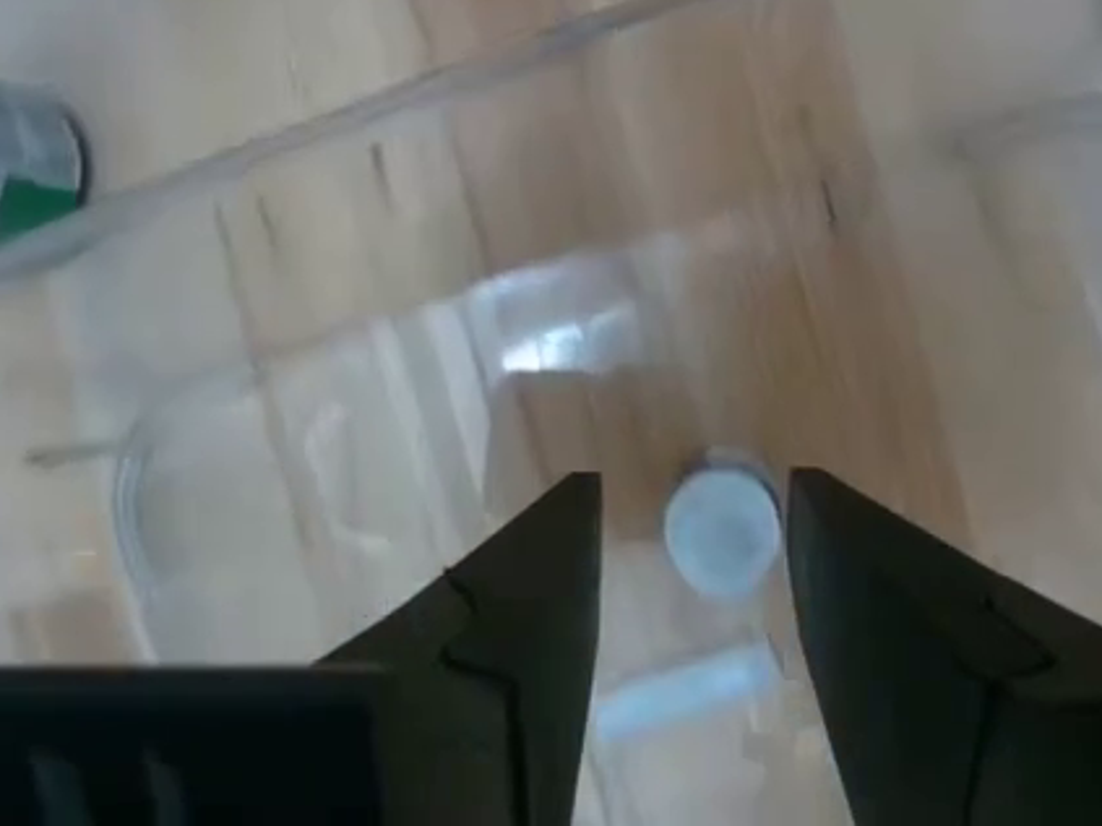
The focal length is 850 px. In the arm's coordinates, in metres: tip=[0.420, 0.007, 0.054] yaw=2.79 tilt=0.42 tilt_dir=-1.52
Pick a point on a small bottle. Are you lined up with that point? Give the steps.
Small bottle: at (720, 527)
Where the gripper would land: (721, 483)
Error right in the image ≈ 0.000 m
Error up in the image ≈ -0.008 m
Image right, in the arm's axes = (cos(yaw), sin(yaw)) = (cos(2.79), sin(2.79)) = (-0.939, 0.344)
Image up, in the arm's axes = (-sin(yaw), cos(yaw)) = (-0.344, -0.939)
Move = error right · image right + error up · image up = 0.000 · (-0.939, 0.344) + (-0.008) · (-0.344, -0.939) = (0.003, 0.008) m
New position = tip + move = (0.420, 0.007) + (0.003, 0.008) = (0.423, 0.015) m
Length of the move = √(0.003² + 0.008²) = 0.009 m
Lined up (within 0.02 m)? 0.009 < 0.02, so yes
